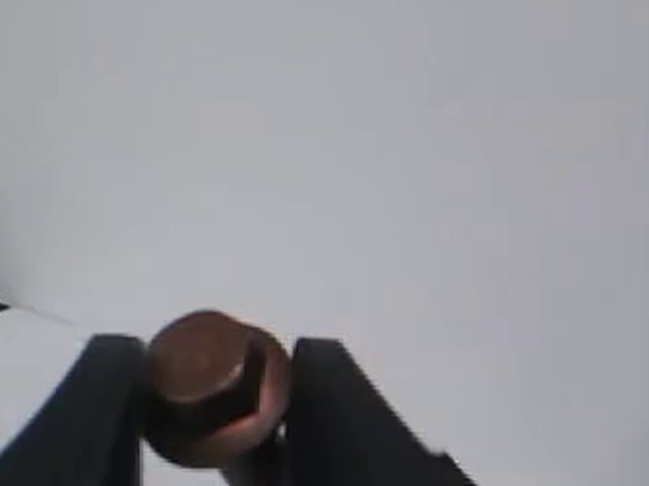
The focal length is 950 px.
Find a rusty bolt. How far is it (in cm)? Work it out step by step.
Pixel: (217, 372)
Edges: (215, 468), (220, 315)
Span in pixels = √((220 − 215)² + (468 − 315)²) = 153 px
True span ≈ 1.8 cm
Depth = focal length × true span / span in pixels = 950 × 1.8 / 153 = 11.2 cm
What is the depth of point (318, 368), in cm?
10.6
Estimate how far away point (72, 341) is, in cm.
81.1
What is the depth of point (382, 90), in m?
0.66
